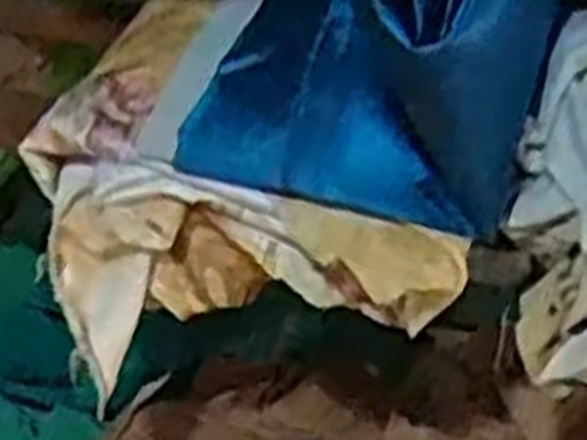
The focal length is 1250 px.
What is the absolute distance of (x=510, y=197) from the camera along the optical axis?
2.135 ft

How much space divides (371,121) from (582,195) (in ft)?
0.372

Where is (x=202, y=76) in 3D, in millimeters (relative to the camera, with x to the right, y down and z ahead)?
(-50, -79, 688)

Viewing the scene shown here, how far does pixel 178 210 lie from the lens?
67.4 cm

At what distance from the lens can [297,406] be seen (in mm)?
887

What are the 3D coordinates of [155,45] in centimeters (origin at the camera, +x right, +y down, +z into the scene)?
(-7.9, -10.0, 72.6)

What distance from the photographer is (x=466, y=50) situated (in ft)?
2.045

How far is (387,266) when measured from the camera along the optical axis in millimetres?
644

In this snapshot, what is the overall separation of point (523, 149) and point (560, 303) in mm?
83

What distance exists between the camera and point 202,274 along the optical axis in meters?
0.707

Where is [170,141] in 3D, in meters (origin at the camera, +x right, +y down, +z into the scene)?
(-0.065, -0.042, 0.662)

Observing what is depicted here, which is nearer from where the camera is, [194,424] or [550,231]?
[550,231]

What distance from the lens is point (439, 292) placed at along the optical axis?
62.7cm

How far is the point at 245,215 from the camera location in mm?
669

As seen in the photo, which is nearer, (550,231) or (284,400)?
(550,231)

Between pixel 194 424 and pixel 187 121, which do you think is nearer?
pixel 187 121

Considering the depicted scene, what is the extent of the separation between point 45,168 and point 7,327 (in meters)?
0.307

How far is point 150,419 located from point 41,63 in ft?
0.997

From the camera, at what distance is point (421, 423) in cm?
87.7

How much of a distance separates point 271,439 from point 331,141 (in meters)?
0.293

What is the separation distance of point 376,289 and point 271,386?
27.6cm
